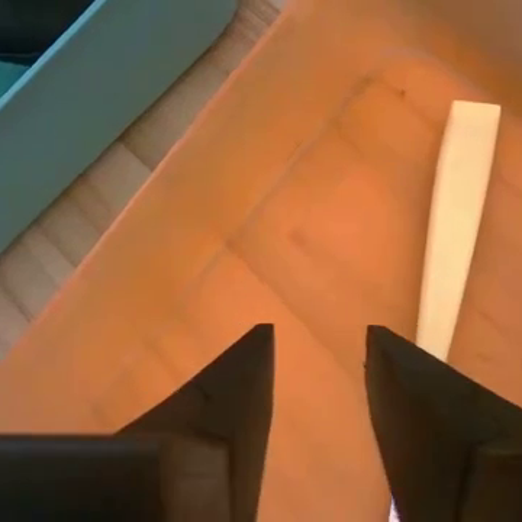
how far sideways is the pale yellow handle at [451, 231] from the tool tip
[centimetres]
Maybe 5.2 centimetres right.
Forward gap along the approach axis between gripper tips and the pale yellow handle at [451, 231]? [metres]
0.071 metres ahead.
